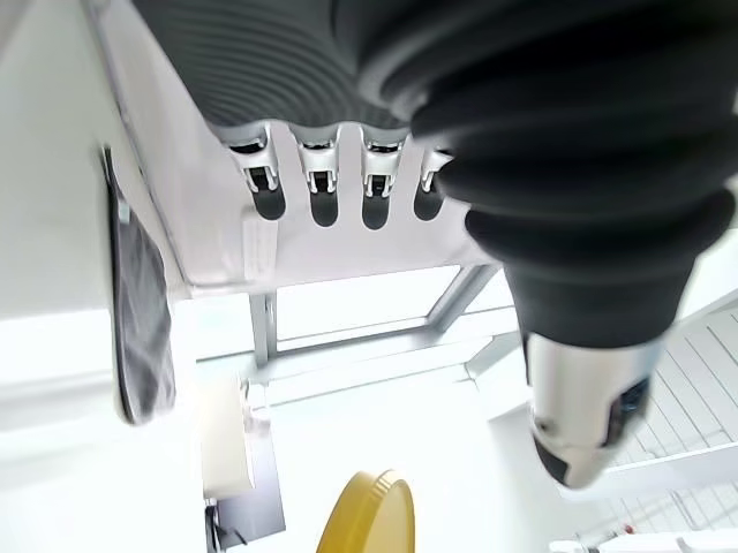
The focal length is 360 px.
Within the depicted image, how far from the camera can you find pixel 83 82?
357mm

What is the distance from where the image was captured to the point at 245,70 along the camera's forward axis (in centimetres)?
7.0

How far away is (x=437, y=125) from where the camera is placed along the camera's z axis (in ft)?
0.194

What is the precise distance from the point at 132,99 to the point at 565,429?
0.619m

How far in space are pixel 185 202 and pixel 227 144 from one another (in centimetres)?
61.3

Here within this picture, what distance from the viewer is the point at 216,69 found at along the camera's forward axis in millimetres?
70

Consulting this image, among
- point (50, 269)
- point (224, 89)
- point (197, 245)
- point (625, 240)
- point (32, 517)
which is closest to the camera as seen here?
point (625, 240)

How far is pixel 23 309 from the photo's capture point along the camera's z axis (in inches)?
7.80

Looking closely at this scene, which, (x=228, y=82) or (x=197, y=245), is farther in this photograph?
(x=197, y=245)

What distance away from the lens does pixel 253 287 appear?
35.11 inches

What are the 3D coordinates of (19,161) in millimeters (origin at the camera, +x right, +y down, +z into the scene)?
(-210, -79, 217)

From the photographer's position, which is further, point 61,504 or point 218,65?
point 61,504

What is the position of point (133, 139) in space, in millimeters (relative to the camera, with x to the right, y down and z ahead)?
(-342, -222, 524)

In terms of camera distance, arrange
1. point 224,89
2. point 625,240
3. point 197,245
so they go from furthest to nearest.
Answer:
point 197,245
point 224,89
point 625,240

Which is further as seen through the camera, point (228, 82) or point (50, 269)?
point (50, 269)

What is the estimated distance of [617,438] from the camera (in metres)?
0.082

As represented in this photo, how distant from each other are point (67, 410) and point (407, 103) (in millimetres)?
275

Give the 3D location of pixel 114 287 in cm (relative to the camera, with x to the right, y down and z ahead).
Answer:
(-24.2, -0.7, 34.4)

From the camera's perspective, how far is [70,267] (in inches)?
10.36

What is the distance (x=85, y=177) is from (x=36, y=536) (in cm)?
27.8

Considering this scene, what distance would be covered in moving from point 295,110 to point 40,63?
31.4cm

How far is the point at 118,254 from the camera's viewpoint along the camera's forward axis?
360mm
